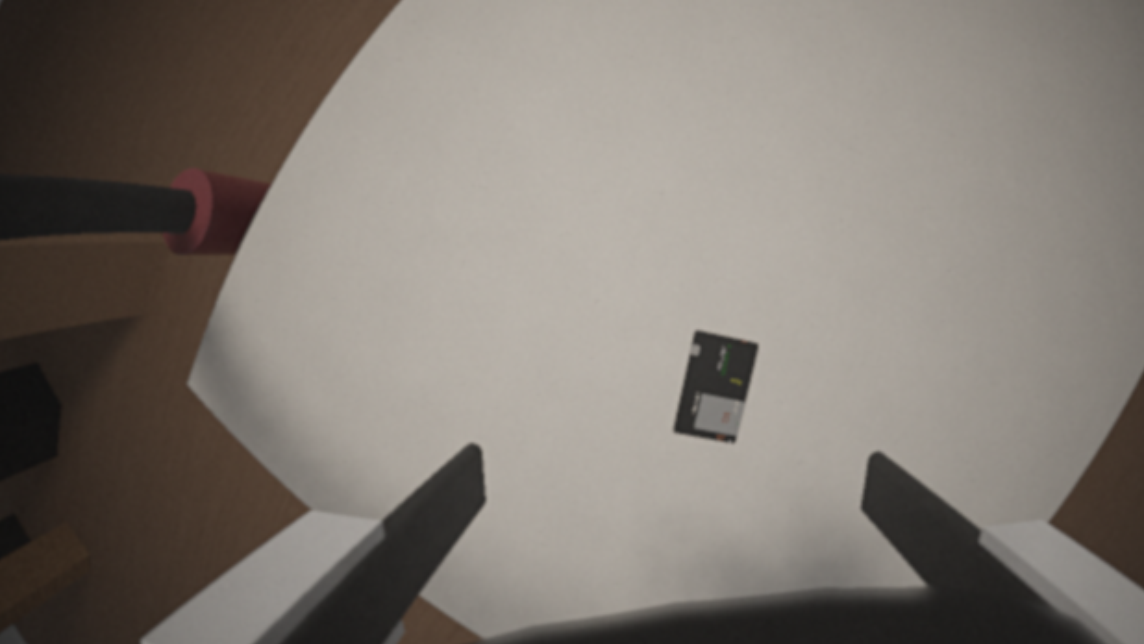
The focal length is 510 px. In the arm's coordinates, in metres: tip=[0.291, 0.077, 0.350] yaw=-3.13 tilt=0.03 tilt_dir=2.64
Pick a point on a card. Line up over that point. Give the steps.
Card: pixel (715, 387)
Where the gripper would land: (652, 349)
Gap right in the picture ≈ 0.051 m
Gap up in the picture ≈ -0.030 m
Picture right, in the arm's axes = (cos(yaw), sin(yaw)) = (cos(-3.13), sin(-3.13)) = (-1.000, -0.012)
Picture up, in the arm's axes = (-sin(yaw), cos(yaw)) = (0.012, -1.000)
Move = gap right * picture right + gap up * picture up = 0.051 * (-1.000, -0.012) + (-0.030) * (0.012, -1.000) = (-0.051, 0.029) m
Target = tip + move = (0.291, 0.077) + (-0.051, 0.029) = (0.240, 0.106) m
Distance to move = sqrt((-0.051)^2 + 0.029^2) = 0.059 m
Already lined up (within 0.02 m)? 0.059 >= 0.02, so no
